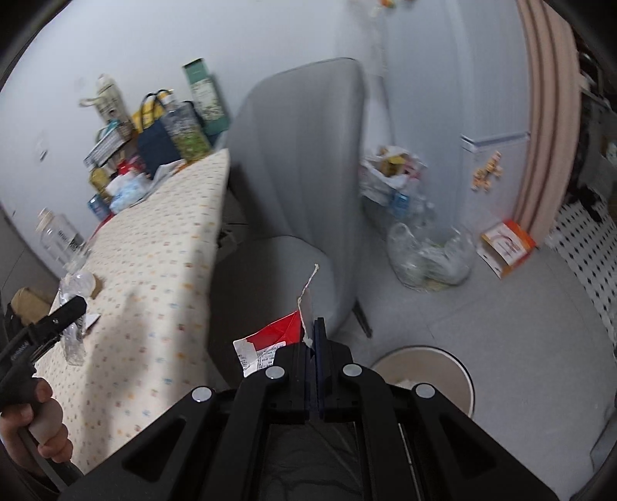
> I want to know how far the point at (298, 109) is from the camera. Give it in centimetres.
Around 43.6 cm.
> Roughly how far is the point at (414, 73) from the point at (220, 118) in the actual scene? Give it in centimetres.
Around 78.1 cm.
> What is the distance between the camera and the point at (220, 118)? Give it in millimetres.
Around 784 mm.
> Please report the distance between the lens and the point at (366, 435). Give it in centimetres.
Around 5.0 cm.
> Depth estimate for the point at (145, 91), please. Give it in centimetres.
Around 63.2 cm.
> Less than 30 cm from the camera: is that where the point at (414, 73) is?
No.
